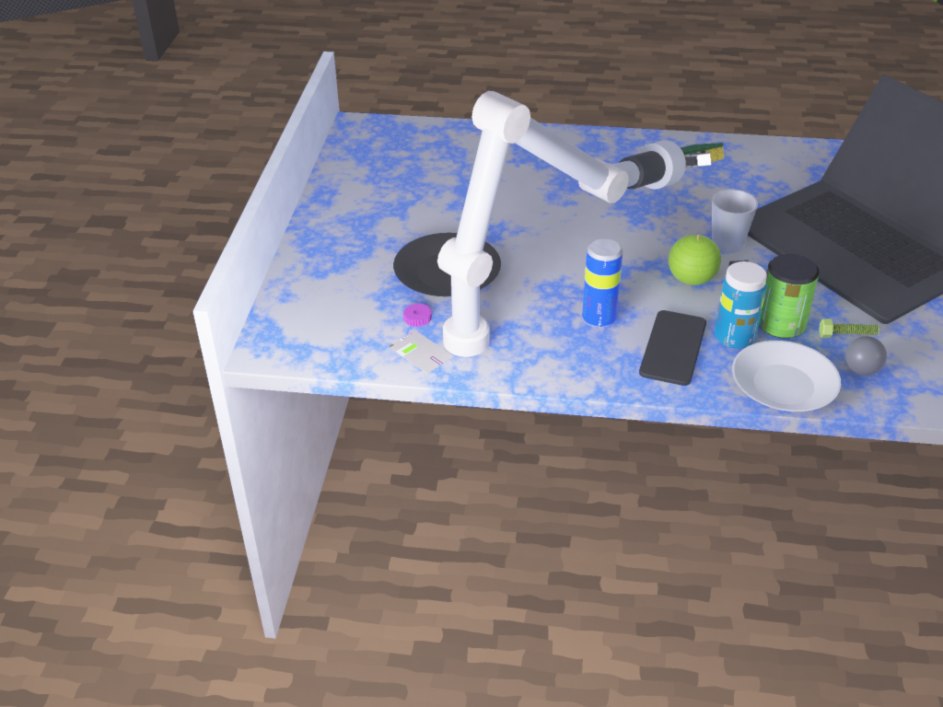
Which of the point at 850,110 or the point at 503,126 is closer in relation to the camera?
the point at 503,126

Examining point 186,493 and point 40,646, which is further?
point 186,493

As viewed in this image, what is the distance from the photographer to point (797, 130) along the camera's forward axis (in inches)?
135.58

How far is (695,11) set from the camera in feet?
13.464

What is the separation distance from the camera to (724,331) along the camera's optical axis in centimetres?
165.3

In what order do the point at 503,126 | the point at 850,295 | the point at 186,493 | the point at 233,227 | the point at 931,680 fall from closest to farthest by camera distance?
1. the point at 503,126
2. the point at 850,295
3. the point at 931,680
4. the point at 186,493
5. the point at 233,227

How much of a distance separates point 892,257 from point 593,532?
0.802m

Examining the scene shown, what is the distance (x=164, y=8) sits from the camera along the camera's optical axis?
3.845 metres

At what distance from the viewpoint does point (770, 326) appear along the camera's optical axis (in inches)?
66.03

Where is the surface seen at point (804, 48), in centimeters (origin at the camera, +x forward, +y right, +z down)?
(386.9, 115.7, -106.1)

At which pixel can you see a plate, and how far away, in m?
(786, 376), 1.615 m

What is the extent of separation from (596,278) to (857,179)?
0.609 meters

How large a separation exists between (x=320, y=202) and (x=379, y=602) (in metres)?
0.760

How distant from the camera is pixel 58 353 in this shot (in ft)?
8.763

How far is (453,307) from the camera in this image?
5.334 feet

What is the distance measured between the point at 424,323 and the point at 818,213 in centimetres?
72.7

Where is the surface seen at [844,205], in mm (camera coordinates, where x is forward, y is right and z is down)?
(1933, 647, -257)

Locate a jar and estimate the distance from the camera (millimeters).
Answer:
(740, 305), 1608 millimeters

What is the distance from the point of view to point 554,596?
2.122m
